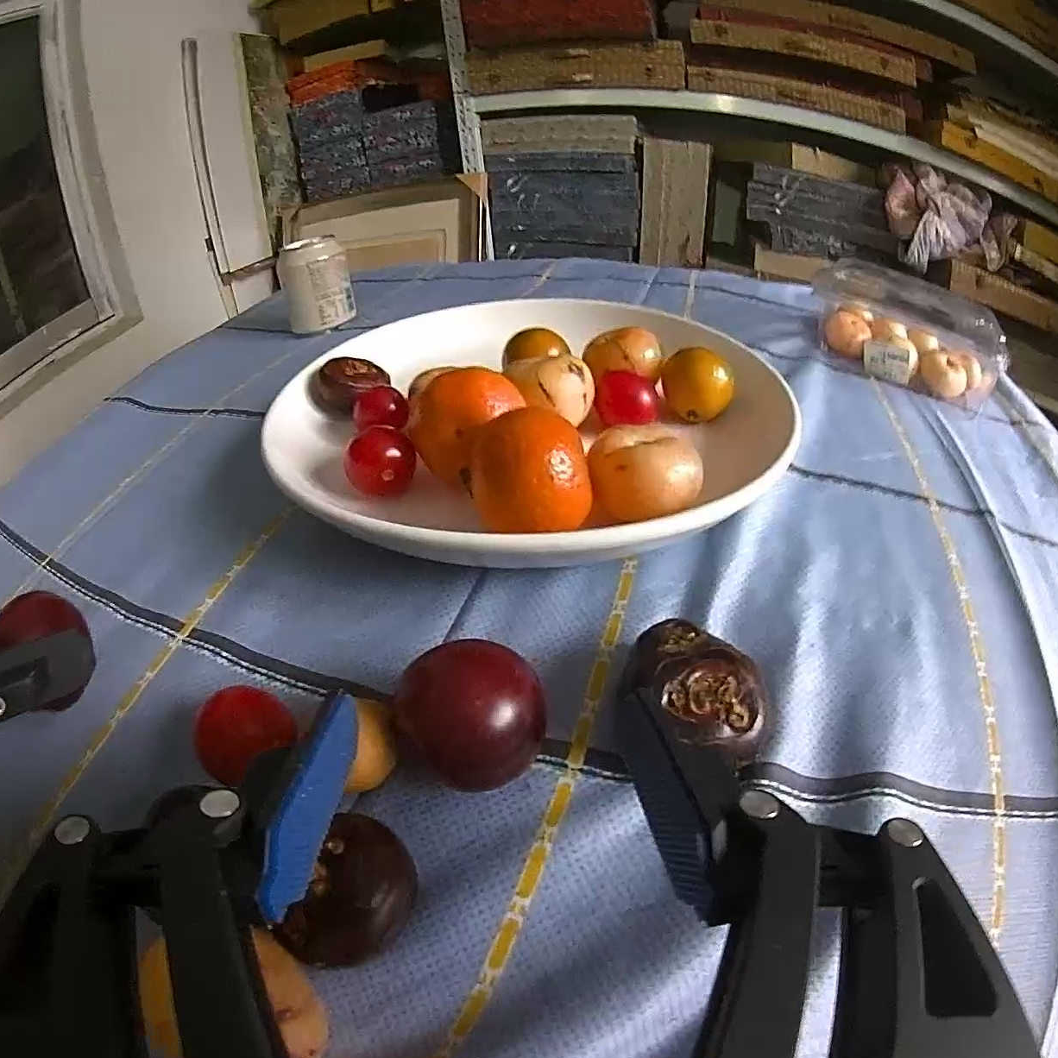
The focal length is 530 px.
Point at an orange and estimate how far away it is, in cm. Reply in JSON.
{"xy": [531, 484], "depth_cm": 16.1}
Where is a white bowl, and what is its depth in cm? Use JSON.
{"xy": [746, 445], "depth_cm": 21.1}
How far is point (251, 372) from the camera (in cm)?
39.5
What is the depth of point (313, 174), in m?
1.265
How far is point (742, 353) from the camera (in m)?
0.251
